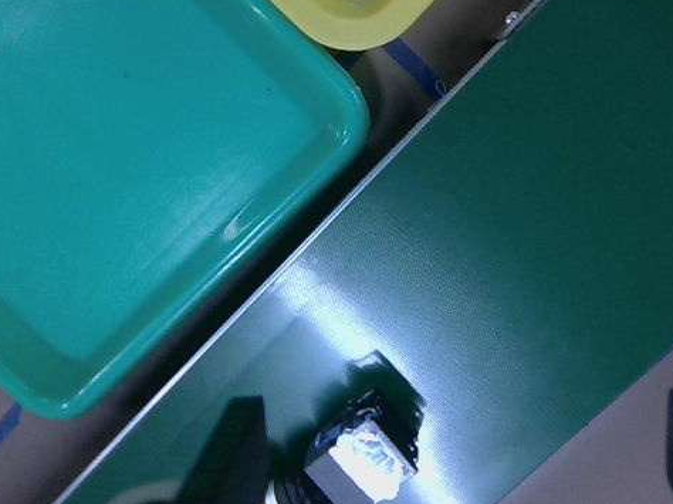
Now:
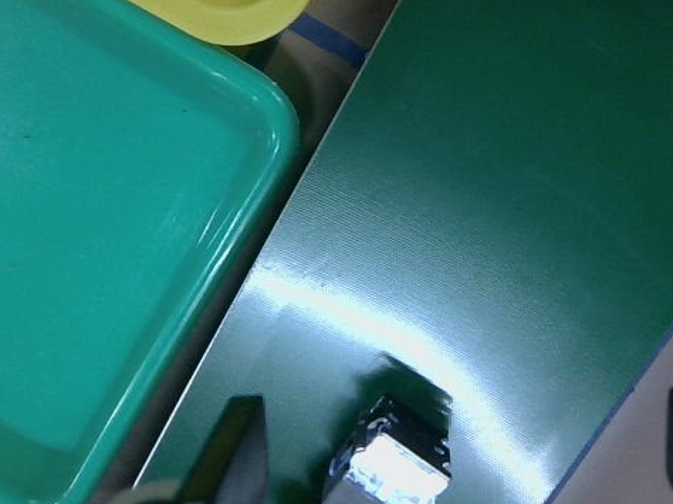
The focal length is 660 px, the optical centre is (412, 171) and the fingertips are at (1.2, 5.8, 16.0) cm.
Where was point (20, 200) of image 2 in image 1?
[104, 129]
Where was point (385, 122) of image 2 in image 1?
[437, 165]
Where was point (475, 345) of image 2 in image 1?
[454, 370]
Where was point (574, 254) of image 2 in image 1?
[562, 309]
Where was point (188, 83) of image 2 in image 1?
[277, 65]
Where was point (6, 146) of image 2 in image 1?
[106, 80]
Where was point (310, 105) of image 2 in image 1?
[378, 110]
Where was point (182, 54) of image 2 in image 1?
[282, 40]
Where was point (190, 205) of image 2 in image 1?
[251, 171]
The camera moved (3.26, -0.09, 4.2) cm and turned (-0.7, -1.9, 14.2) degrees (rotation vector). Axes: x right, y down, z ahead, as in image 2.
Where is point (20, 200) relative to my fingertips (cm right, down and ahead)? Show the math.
In image 1: (104, 129)
Lens distortion: small
With the camera's turn undone = (104, 129) rotated by (0.7, 1.9, -14.2) degrees = (128, 195)
Disparity in x = 128 − 20 = 108 px
Pixels from centre = 128 − 412 = -284 px
Depth = (focal length × move right − pixels from centre × move ahead) ÷ disparity = (660 × 3.26 − (-284) × 4.2) ÷ 108 = (2151.6 − (-1192.8)) ÷ 108 = 3344.4 ÷ 108 = 31.0 cm
Right of the camera = (x − centre x) × depth ÷ focal length = (20 − 412) × 31.0 ÷ 660 = -18.4 cm
Down from the camera = (y − centre y) × depth ÷ focal length = (200 − 171) × 31.0 ÷ 660 = 1.4 cm
Offset = (right, down, depth) − fingertips = (-18.4, 1.4, 31.0) − (1.2, 5.8, 16.0) = (-19.6, -4.4, 15.0) cm
Would the fingertips close on that exact spot? no
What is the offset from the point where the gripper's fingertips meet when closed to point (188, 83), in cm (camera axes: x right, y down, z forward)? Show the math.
In image 1: (277, 65)
Lens distortion: small
With the camera's turn undone = (277, 65) rotated by (0.7, 1.9, -14.2) degrees = (277, 91)
Disparity in x = 277 − 188 = 89 px
Pixels from centre = 277 − 412 = -135 px
Depth = (focal length × move right − pixels from centre × move ahead) ÷ disparity = (660 × 3.26 − (-135) × 4.2) ÷ 89 = (2151.6 − (-567)) ÷ 89 = 2718.6 ÷ 89 = 30.5 cm
Right of the camera = (x − centre x) × depth ÷ focal length = (188 − 412) × 30.5 ÷ 660 = -10.4 cm
Down from the camera = (y − centre y) × depth ÷ focal length = (83 − 171) × 30.5 ÷ 660 = -4.1 cm
Offset = (right, down, depth) − fingertips = (-10.4, -4.1, 30.5) − (1.2, 5.8, 16.0) = (-11.6, -9.9, 14.5) cm
Would the fingertips close on that exact spot? no
